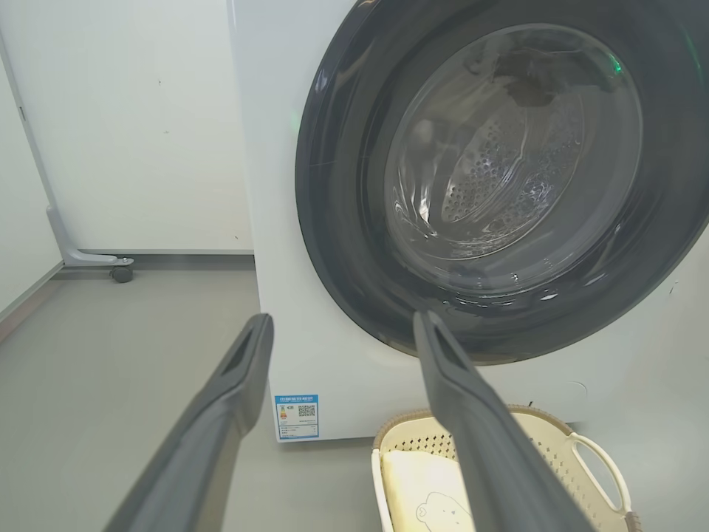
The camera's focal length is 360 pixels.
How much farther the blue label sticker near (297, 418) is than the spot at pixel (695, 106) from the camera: 18 centimeters.
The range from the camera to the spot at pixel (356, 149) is 38 centimeters.
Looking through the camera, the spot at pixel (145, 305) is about 94 centimeters away.
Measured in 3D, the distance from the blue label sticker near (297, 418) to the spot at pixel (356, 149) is 41 centimeters.
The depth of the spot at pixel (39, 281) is 91 centimeters.
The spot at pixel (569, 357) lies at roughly 56 centimeters from the camera.
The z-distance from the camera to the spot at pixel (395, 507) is 42 centimeters.
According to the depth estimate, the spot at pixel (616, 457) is 62 centimeters from the camera.
